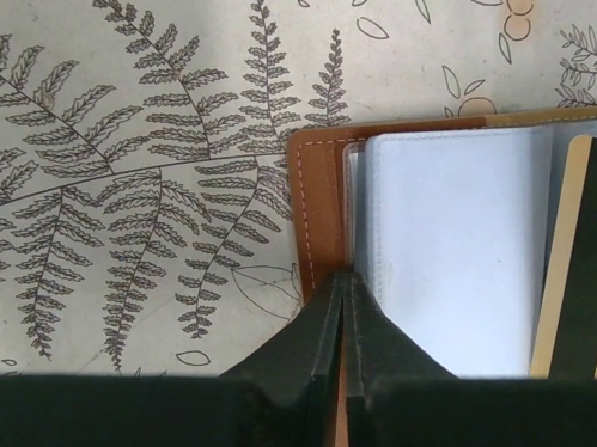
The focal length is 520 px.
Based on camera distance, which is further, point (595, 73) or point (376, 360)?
point (595, 73)

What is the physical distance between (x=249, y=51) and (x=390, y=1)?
4.2 centimetres

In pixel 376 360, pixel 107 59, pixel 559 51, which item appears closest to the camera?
pixel 376 360

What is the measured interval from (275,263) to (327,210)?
0.070ft

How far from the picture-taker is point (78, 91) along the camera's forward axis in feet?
0.43

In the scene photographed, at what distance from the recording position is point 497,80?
15.1 centimetres

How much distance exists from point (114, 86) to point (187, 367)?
79mm

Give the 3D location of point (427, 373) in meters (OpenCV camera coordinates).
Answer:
(0.020, 0.023, 0.077)

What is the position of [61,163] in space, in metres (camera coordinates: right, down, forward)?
(-0.059, -0.015, 0.135)

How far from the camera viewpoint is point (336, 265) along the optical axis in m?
0.15

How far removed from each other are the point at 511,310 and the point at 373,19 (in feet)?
0.31

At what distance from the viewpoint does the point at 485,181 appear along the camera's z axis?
139 mm

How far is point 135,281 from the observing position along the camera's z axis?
0.472 feet

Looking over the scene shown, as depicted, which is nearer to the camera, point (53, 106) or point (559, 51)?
point (53, 106)

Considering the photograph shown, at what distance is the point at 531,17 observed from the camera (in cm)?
14.9

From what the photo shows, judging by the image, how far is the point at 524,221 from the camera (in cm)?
14.4

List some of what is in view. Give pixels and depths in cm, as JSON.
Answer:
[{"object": "card holder", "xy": [318, 195], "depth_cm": 14.5}, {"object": "table", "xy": [56, 105], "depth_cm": 13.2}]

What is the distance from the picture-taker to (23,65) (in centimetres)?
12.9
